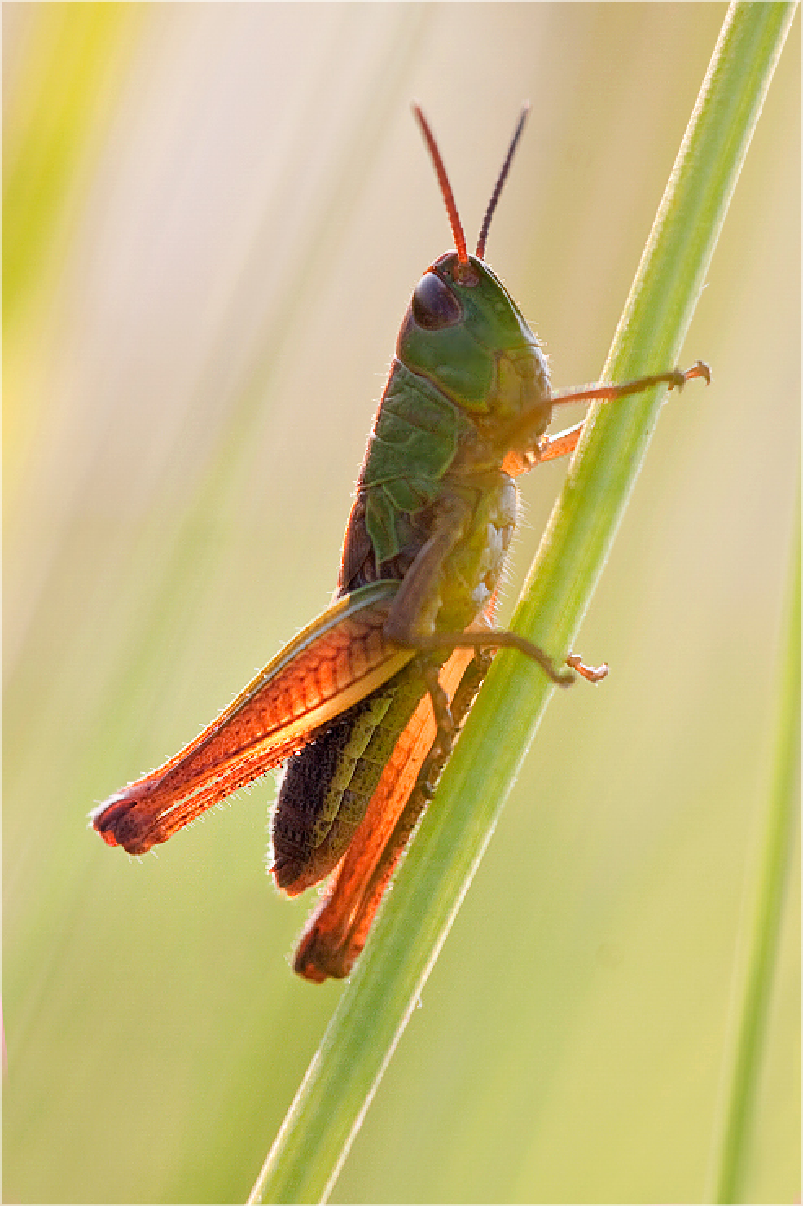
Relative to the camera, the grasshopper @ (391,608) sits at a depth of 3.7 cm.
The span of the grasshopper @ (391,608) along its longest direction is 2.2 cm.
